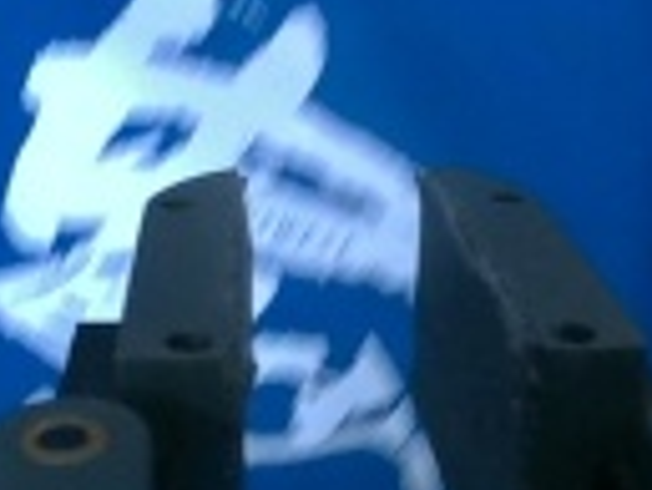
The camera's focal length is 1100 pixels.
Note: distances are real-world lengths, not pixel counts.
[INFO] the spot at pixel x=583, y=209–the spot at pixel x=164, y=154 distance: 51 mm
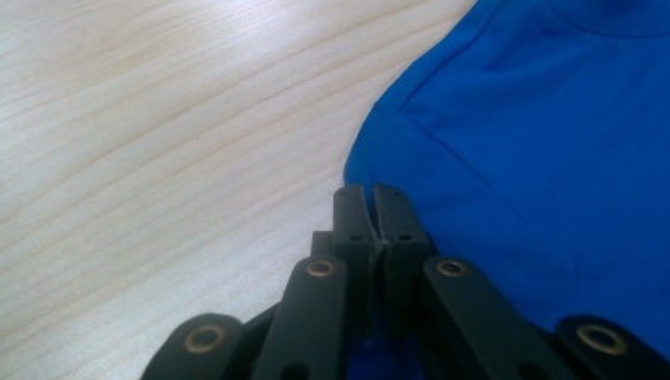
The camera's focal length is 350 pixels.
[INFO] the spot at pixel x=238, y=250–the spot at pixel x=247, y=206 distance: 16 mm
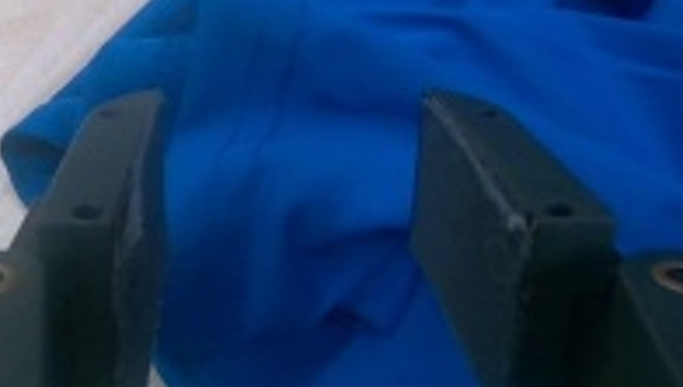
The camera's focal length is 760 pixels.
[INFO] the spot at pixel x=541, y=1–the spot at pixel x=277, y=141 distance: 84 mm
